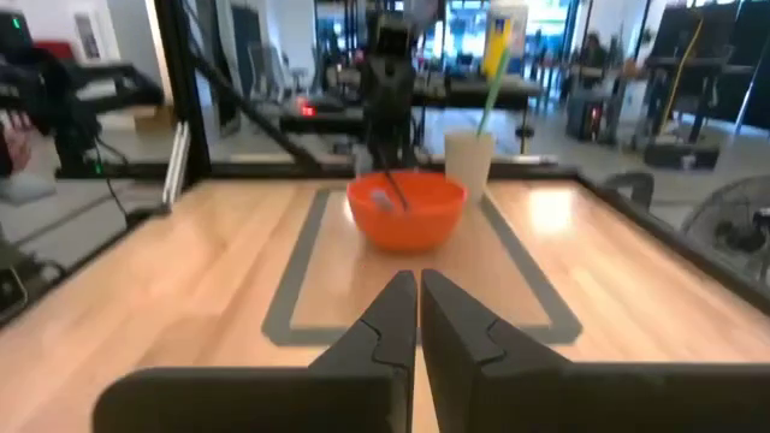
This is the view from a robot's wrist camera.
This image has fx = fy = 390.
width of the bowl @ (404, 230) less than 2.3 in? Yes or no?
No.

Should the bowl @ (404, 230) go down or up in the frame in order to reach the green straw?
up

